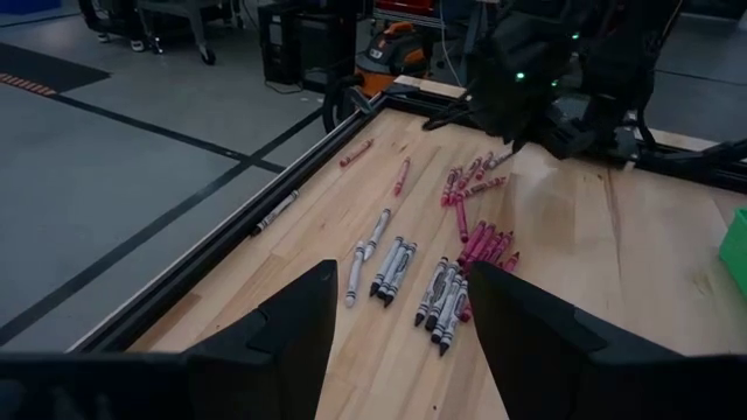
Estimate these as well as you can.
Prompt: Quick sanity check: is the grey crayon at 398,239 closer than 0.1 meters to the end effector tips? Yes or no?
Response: no

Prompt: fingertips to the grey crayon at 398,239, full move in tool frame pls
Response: right: 0.014 meters / down: 0.114 meters / forward: 0.286 meters

